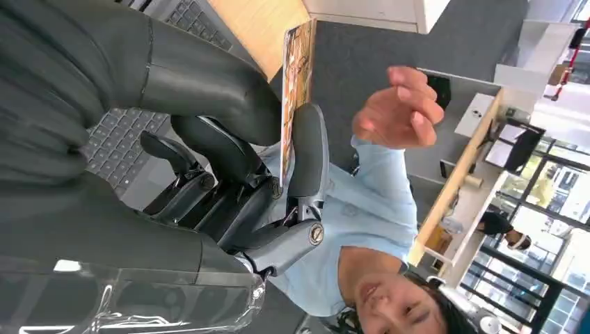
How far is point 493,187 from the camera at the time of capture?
2213 mm

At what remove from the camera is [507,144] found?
2.146 m

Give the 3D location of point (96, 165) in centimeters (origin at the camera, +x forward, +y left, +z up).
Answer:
(43.4, 28.9, 0.5)

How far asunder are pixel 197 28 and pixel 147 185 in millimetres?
268

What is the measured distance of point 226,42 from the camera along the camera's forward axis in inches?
19.57

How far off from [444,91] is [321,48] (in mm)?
1288

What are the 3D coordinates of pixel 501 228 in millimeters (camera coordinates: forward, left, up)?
(2917, -2019, -582)

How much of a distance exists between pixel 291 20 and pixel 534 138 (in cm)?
222.2

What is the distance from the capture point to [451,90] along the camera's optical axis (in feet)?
7.808

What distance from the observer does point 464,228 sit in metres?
2.248

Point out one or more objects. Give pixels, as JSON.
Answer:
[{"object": "thin printed card", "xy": [295, 77]}]

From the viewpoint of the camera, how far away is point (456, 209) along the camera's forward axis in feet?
7.613

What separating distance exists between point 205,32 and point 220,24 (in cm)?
3.0

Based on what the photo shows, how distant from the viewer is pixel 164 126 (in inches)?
19.06

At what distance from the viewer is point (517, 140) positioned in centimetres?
211.6
